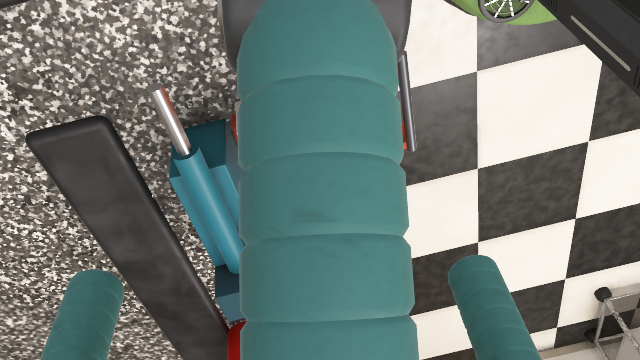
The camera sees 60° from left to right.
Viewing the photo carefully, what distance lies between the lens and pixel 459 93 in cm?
170.4

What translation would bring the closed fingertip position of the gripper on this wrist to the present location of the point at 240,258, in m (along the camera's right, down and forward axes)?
(0.001, 0.003, -0.087)

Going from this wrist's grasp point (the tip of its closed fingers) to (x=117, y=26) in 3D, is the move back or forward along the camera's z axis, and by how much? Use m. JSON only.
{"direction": "forward", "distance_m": 0.360}

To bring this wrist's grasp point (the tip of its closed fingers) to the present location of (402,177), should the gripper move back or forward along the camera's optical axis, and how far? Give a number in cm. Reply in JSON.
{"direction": "back", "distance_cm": 8.7}

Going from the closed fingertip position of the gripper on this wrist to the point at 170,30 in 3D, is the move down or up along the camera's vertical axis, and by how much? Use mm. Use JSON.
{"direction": "up", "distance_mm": 139}

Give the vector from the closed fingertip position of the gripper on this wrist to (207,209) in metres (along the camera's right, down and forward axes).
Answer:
(-0.100, 0.025, 0.393)

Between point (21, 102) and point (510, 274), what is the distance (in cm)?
219.6

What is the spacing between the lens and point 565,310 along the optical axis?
103.15 inches

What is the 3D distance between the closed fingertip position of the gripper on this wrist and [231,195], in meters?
0.416

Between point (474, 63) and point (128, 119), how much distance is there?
4.239 feet

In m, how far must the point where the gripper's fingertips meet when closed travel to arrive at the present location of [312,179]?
0.092

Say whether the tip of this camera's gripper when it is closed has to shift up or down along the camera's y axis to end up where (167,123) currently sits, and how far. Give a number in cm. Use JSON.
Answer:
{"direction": "up", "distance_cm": 5.0}

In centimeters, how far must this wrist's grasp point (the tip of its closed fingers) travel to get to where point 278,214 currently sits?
9.1

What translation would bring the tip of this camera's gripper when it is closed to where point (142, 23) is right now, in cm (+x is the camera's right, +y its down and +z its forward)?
(-15.2, -14.3, 36.2)

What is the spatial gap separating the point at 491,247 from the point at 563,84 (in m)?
0.758

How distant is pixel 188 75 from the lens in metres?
0.533

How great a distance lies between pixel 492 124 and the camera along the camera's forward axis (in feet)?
5.903

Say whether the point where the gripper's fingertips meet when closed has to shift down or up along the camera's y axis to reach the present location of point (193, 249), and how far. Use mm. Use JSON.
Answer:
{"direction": "down", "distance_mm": 85}

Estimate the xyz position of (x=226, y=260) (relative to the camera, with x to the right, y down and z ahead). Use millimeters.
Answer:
(-98, 84, 578)

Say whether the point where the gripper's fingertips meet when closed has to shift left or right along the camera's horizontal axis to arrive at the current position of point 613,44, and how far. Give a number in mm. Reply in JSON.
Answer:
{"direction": "right", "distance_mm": 506}
